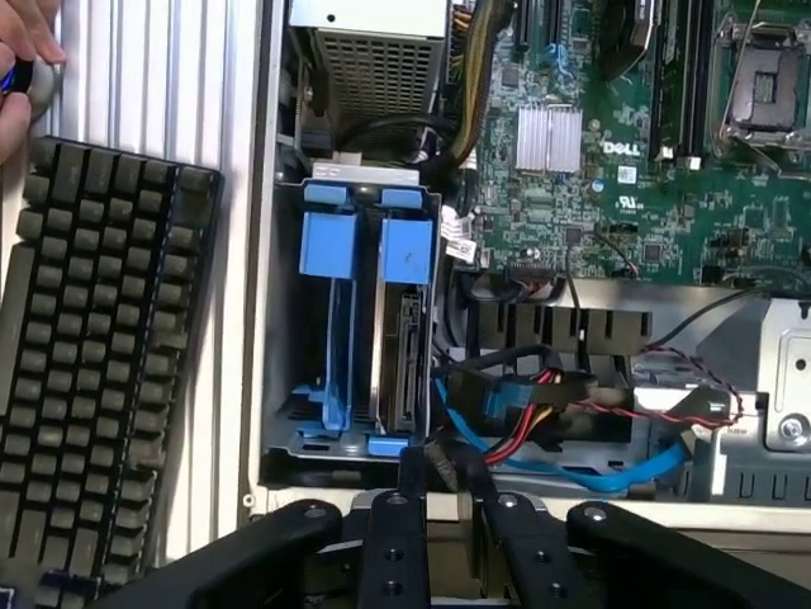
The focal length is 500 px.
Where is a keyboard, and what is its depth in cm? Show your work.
Pixel: (105, 291)
Edges: (49, 571), (131, 155)
Size in pixels = √((131 − 49)² + (571 − 155)²) = 424 px
True size ≈ 29.0 cm
Distance = focal length × true size / size in pixels = 500 × 29.0 / 424 = 34.2 cm
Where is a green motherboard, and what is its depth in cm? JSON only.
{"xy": [691, 225], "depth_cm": 35.6}
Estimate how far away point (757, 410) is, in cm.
28.0
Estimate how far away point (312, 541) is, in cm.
9.4
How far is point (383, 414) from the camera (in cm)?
21.9
